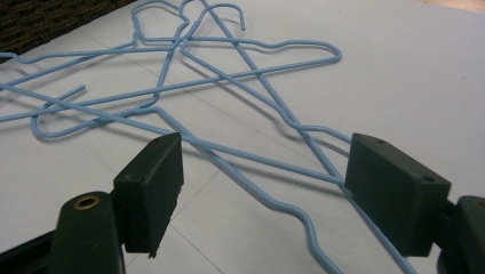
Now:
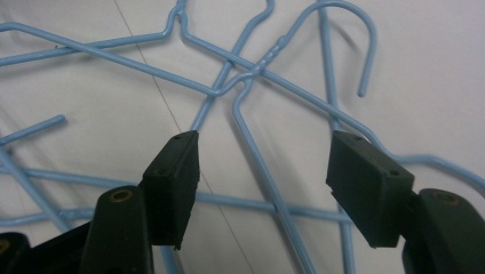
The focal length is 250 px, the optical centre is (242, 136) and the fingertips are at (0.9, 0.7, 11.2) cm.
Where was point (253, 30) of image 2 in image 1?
[182, 30]
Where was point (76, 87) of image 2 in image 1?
[87, 77]
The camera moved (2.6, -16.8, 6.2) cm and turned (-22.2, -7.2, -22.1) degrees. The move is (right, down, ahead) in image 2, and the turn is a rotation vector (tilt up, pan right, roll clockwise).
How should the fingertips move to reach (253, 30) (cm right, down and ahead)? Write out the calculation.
Same point in image 1: (182, 30)
Lens distortion: small
Corrected for the turn = (182, 30) rotated by (22.2, 7.2, 22.1) degrees = (280, -125)
Shift in y = -125 - 30 = -155 px
Pixels from centre = -125 - 136 = -261 px
Depth = (focal length × move down - pixels from centre × move ahead) / shift = (250 × (-16.8) - (-261) × 6.2) / (-155) = (-4200 - (-1618.2)) / (-155) = -2581.8 / (-155) = 16.7 cm
Right of the camera = (x - centre x) × depth / focal length = (253 - 242) × 16.7 / 250 = 0.7 cm
Down from the camera = (y - centre y) × depth / focal length = (30 - 136) × 16.7 / 250 = -7.1 cm
Offset = (right, down, depth) - fingertips = (0.7, -7.1, 16.7) - (0.9, 0.7, 11.2) = (-0.2, -7.8, 5.5) cm
Between the fingers? no
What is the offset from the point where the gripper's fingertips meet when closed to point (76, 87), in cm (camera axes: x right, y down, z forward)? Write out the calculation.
Same point in image 1: (87, 77)
Lens distortion: small
Corrected for the turn = (87, 77) rotated by (22.2, 7.2, 22.1) degrees = (155, -94)
Shift in y = -94 - 87 = -181 px
Pixels from centre = -94 - 136 = -230 px
Depth = (focal length × move down - pixels from centre × move ahead) / shift = (250 × (-16.8) - (-230) × 6.2) / (-181) = (-4200 - (-1426)) / (-181) = -2774 / (-181) = 15.3 cm
Right of the camera ≈ -10.3 cm
Down from the camera ≈ -3.1 cm
Offset = (right, down, depth) - fingertips = (-10.3, -3.1, 15.3) - (0.9, 0.7, 11.2) = (-11.2, -3.8, 4.1) cm
Between the fingers? no
